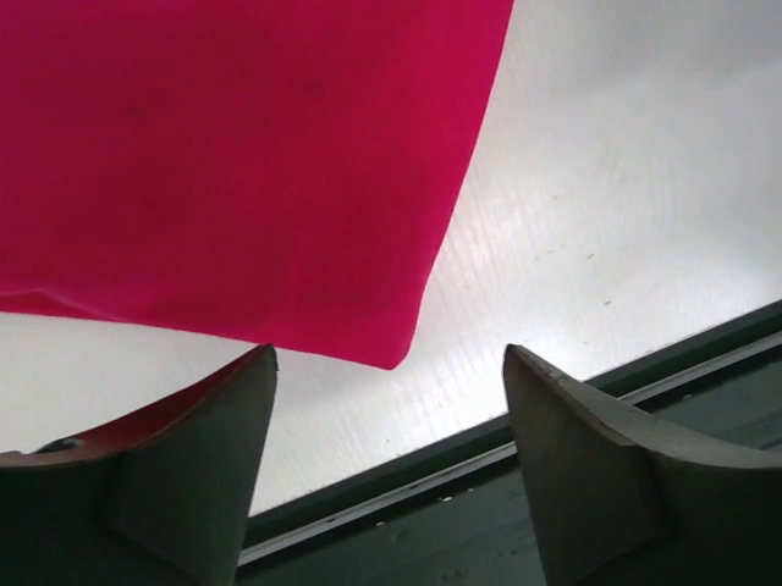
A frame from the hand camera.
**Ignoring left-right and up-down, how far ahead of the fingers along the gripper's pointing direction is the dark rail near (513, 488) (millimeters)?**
Approx. 11 millimeters.

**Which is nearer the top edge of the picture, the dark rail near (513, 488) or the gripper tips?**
The gripper tips are closer to the top edge than the dark rail near (513, 488).

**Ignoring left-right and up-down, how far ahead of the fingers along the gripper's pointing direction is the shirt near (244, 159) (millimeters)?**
Approx. 77 millimeters.

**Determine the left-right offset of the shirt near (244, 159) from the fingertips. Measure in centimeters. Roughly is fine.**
Roughly 5 centimeters left.

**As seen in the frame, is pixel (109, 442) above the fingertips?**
No.

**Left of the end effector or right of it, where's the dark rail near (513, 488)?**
Confirmed: right.

